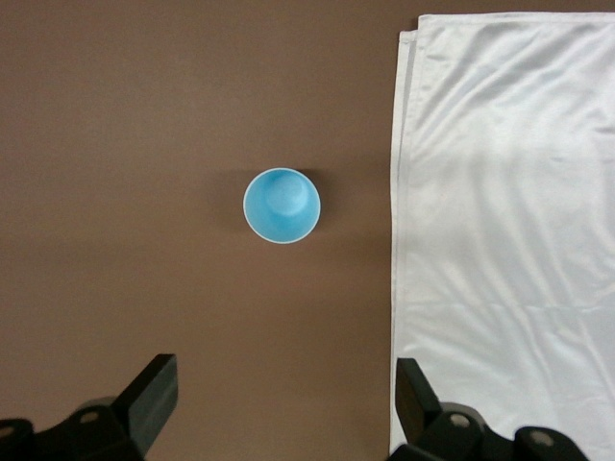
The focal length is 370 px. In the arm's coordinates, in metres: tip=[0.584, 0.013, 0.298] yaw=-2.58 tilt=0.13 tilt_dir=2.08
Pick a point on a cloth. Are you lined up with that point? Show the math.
Cloth: pixel (503, 158)
Going straight down, the gripper lands at: (303, 231)
Error right in the image ≈ 0.239 m
Error up in the image ≈ 0.083 m
Image right, in the arm's axes = (cos(yaw), sin(yaw)) = (cos(-2.58), sin(-2.58)) = (-0.846, -0.533)
Image up, in the arm's axes = (-sin(yaw), cos(yaw)) = (0.533, -0.846)
Move = error right · image right + error up · image up = 0.239 · (-0.846, -0.533) + 0.083 · (0.533, -0.846) = (-0.158, -0.198) m
Goal = tip + move = (0.584, 0.013) + (-0.158, -0.198) = (0.426, -0.185) m
Distance to move = √((-0.158)² + (-0.198)²) = 0.253 m
Lined up (within 0.02 m)? 0.253 ≥ 0.02, so no
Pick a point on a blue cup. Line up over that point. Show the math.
Blue cup: pixel (281, 199)
Going straight down, the gripper lands at: (303, 231)
Error right in the image ≈ -0.026 m
Error up in the image ≈ 0.041 m
Image right, in the arm's axes = (cos(yaw), sin(yaw)) = (cos(-2.58), sin(-2.58)) = (-0.846, -0.533)
Image up, in the arm's axes = (-sin(yaw), cos(yaw)) = (0.533, -0.846)
Move = error right · image right + error up · image up = -0.026 · (-0.846, -0.533) + 0.041 · (0.533, -0.846) = (0.044, -0.021) m
Goal = tip + move = (0.584, 0.013) + (0.044, -0.021) = (0.628, -0.008) m
Distance to move = √(0.044² + (-0.021)²) = 0.049 m
Lined up before the move (within 0.02 m)? 0.049 ≥ 0.02, so no
